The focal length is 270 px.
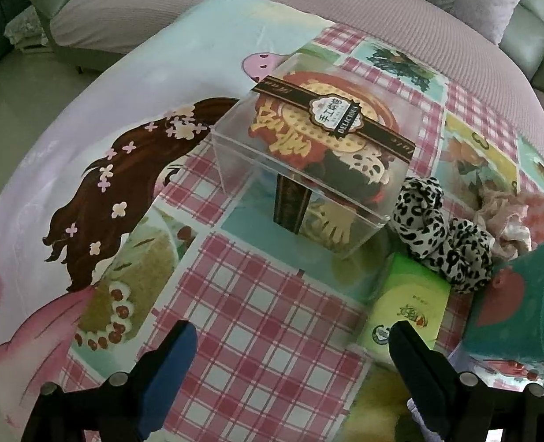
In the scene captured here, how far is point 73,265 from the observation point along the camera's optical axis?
0.15 meters

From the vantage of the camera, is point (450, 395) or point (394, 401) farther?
point (394, 401)

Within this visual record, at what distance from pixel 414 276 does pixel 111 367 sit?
191 mm

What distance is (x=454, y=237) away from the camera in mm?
156

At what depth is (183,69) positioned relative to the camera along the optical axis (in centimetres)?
22.7

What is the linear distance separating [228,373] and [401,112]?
185 mm

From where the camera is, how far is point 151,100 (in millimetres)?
206

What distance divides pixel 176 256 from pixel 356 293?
0.371ft

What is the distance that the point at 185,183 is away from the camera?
0.18 meters

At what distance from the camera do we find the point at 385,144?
0.13 meters

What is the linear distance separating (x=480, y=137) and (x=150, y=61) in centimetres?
37.1

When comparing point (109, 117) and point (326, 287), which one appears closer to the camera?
point (326, 287)

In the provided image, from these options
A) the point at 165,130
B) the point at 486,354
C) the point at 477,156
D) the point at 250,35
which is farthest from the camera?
the point at 250,35

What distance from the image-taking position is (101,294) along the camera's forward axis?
144 mm

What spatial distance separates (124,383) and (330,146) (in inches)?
5.07

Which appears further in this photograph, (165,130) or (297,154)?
(165,130)

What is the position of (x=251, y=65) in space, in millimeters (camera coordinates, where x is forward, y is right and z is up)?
(233, -23, 153)

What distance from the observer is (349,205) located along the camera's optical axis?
0.12 meters

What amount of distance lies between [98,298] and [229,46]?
267 millimetres

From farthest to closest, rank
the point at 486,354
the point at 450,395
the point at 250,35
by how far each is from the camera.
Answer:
the point at 250,35 → the point at 486,354 → the point at 450,395

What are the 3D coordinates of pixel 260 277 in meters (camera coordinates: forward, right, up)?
(0.157, -0.007, -0.033)

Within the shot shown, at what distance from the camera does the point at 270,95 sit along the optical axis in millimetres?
136

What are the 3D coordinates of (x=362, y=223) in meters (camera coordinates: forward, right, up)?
(0.123, 0.042, -0.001)
